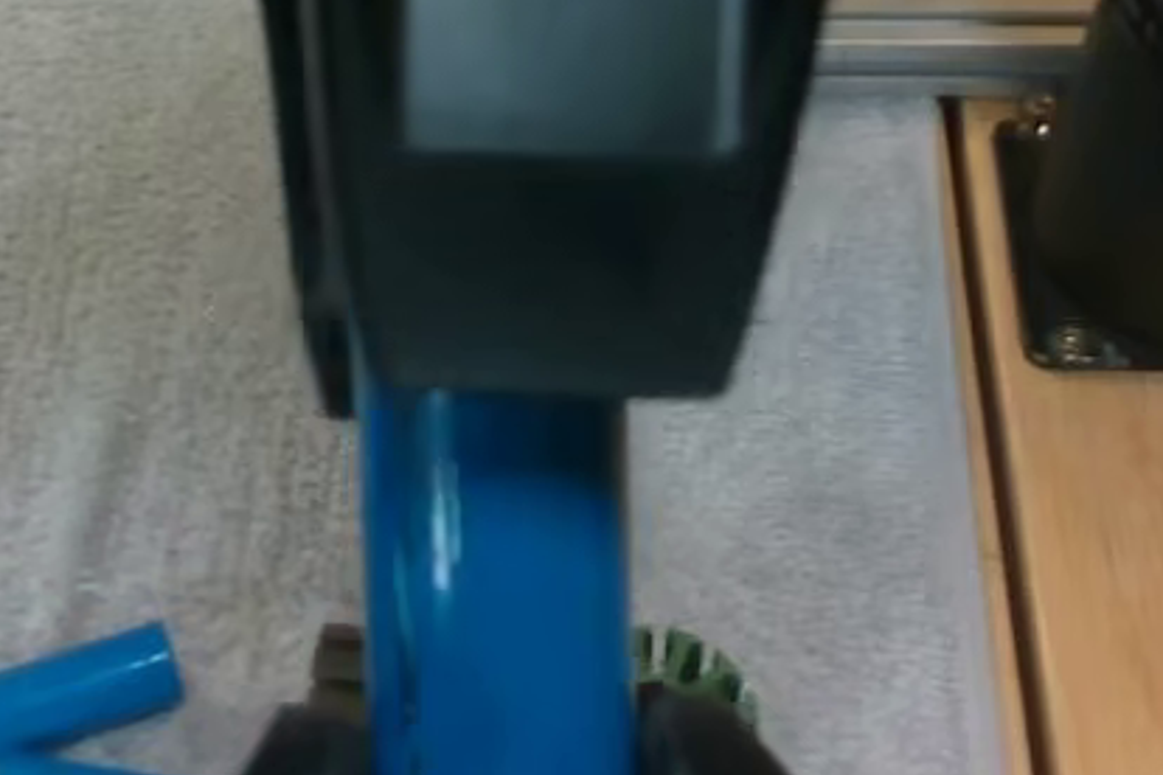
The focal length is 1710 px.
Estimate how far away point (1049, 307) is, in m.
0.424
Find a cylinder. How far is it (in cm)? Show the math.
Position in the image: (495, 585)
Edge pixels: (368, 668), (627, 662)
Apparent size = √((627 − 368)² + (668 − 662)²) = 259 px
Actual size ≈ 1.5 cm
Depth = focal length × actual size ÷ apparent size = 1710 × 1.5 ÷ 259 = 9.9 cm
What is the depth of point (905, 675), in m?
0.371
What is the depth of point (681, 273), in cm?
9.0
